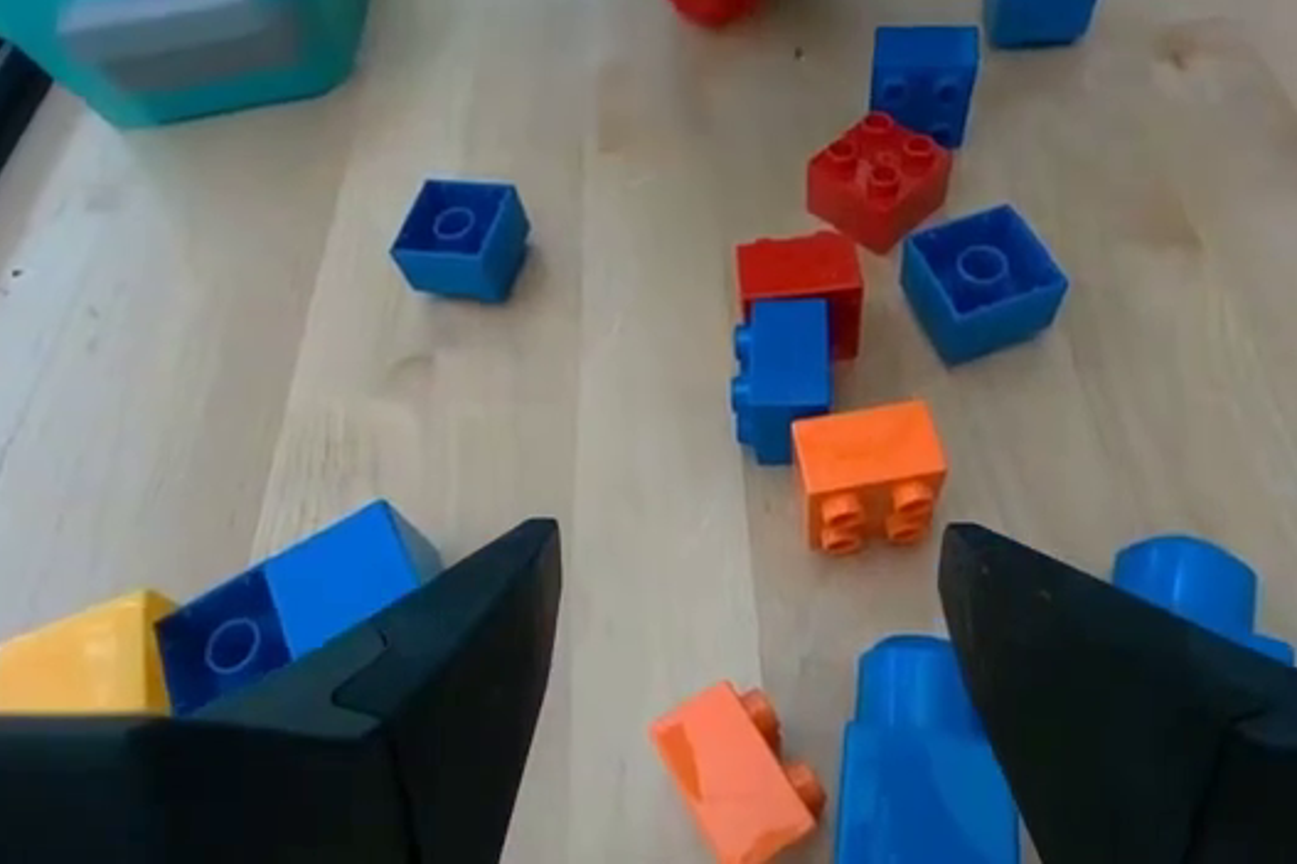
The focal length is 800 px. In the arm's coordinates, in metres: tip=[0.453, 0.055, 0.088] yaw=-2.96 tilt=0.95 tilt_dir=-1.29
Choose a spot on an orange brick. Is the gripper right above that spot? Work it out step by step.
Orange brick: pixel (867, 473)
Going straight down, the gripper lands at: (777, 696)
Gap right in the picture ≈ 0.023 m
Gap up in the picture ≈ 0.046 m
Picture right, in the arm's axes = (cos(yaw), sin(yaw)) = (cos(-2.96), sin(-2.96)) = (-0.984, -0.181)
Picture up, in the arm's axes = (-sin(yaw), cos(yaw)) = (0.181, -0.984)
Move = gap right × picture right + gap up × picture up = 0.023 × (-0.984, -0.181) + 0.046 × (0.181, -0.984) = (-0.014, -0.049) m
New position = tip + move = (0.453, 0.055) + (-0.014, -0.049) = (0.439, 0.006) m
Length of the move = √((-0.014)² + (-0.049)²) = 0.051 m
Lined up (within 0.02 m)? 0.051 ≥ 0.02, so no
